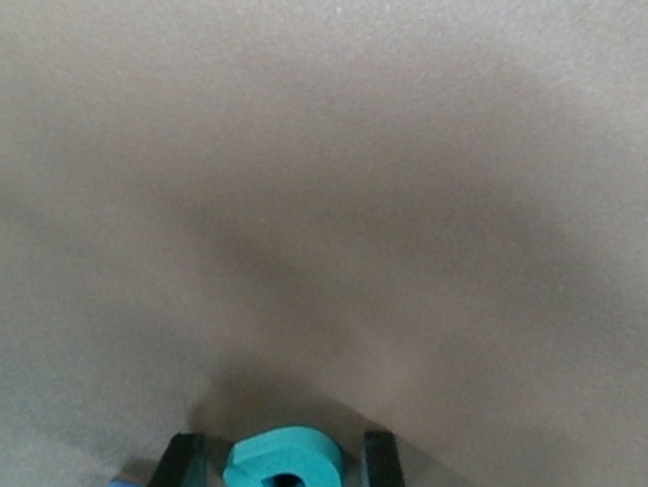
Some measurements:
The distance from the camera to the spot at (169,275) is 14.6 centimetres.
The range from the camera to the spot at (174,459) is 14.7 centimetres.
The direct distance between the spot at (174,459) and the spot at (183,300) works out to 3.4 centimetres.
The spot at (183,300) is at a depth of 14.8 centimetres.
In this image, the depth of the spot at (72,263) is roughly 14.6 centimetres.
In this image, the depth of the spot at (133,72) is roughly 13.3 centimetres.
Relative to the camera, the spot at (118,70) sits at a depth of 13.3 centimetres.
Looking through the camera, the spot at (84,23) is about 13.0 centimetres away.
